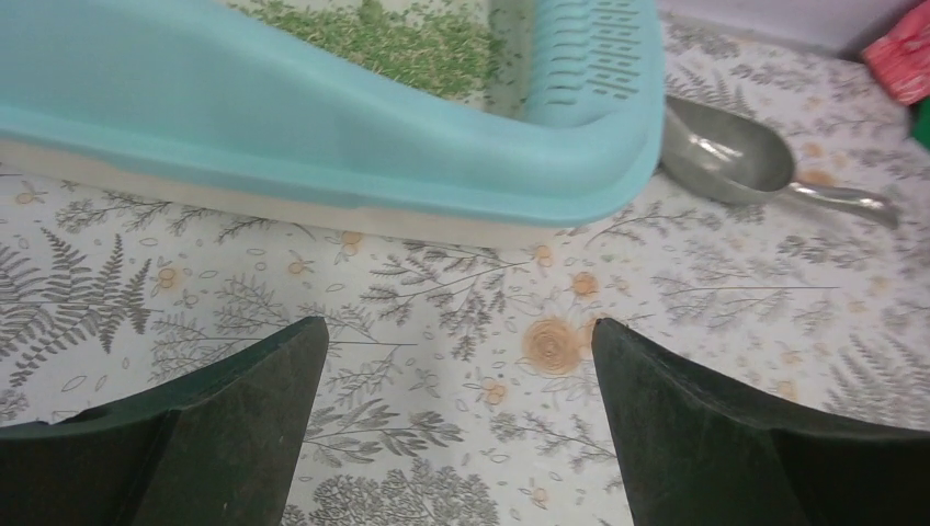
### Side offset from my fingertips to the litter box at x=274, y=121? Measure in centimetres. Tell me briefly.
I'd say 8.7 centimeters left.

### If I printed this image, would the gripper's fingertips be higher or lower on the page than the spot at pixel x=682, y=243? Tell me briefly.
The gripper's fingertips are lower in the image.

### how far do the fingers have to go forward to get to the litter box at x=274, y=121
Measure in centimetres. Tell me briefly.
11.0 centimeters from the fingertips.

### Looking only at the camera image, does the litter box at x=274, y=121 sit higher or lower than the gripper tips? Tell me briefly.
The litter box at x=274, y=121 is higher in the camera image.

